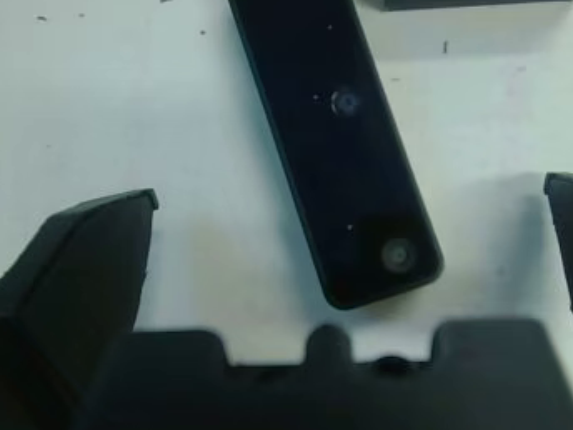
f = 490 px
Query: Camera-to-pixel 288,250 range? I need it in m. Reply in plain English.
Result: Roughly 0.133 metres from the viewpoint.
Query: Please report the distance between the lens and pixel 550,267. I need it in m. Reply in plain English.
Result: Depth: 0.119 metres.
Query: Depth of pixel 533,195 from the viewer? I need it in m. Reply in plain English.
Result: The camera is 0.121 metres from pixel 533,195.
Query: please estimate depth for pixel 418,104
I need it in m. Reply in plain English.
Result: Pixel 418,104 sits about 0.129 metres away.
